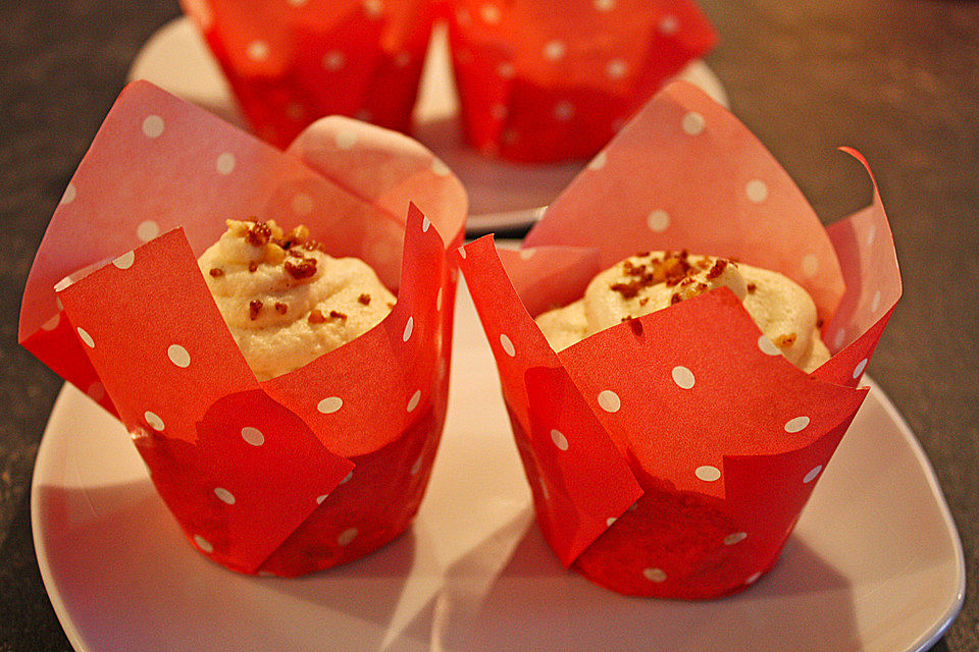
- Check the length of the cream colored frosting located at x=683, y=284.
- 0.055 m
